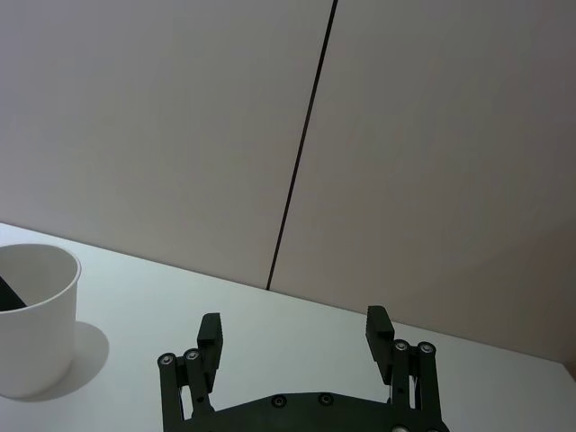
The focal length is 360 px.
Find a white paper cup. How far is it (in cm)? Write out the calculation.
Pixel: (40, 272)
Edges: (40, 245), (40, 391)
Size in pixels = 391 − 245 = 146 px
True size ≈ 13.0 cm
Distance = focal length × true size / size in pixels = 360 × 13.0 / 146 = 32.1 cm
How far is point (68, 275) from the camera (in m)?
0.31
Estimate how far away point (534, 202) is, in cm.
39.9
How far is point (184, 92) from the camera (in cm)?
39.2
